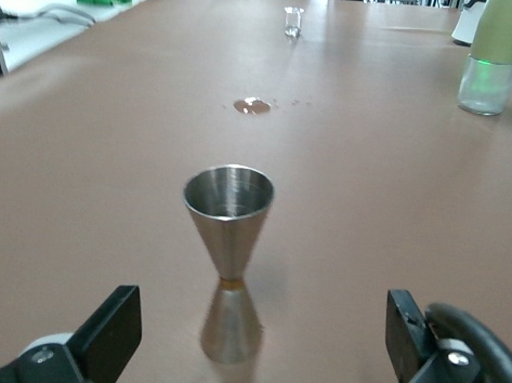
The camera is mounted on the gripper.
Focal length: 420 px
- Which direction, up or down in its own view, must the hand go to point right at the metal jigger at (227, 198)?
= up
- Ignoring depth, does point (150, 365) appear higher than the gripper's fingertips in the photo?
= nope
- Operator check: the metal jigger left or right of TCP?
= left
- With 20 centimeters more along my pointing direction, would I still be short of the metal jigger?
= nope
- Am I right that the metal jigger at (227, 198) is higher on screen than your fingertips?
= yep
